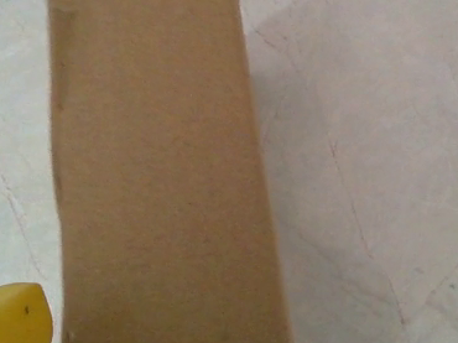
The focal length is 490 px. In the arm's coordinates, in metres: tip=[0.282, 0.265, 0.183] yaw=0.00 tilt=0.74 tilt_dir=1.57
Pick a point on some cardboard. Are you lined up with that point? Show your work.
Cardboard: pixel (178, 328)
Going straight down, the gripper lands at: (291, 303)
Error right in the picture ≈ -0.024 m
Error up in the picture ≈ -0.005 m
Picture right, in the arm's axes = (cos(yaw), sin(yaw)) = (cos(0.00), sin(0.00)) = (1.000, 0.000)
Picture up, in the arm's axes = (-sin(yaw), cos(yaw)) = (0.000, 1.000)
Move = error right × picture right + error up × picture up = -0.024 × (1.000, 0.000) + (-0.005) × (0.000, 1.000) = (-0.024, -0.005) m
New position = tip + move = (0.282, 0.265) + (-0.024, -0.005) = (0.258, 0.260) m
Length of the move = √((-0.024)² + (-0.005)²) = 0.025 m
Lined up (within 0.02 m)? 0.025 ≥ 0.02, so no
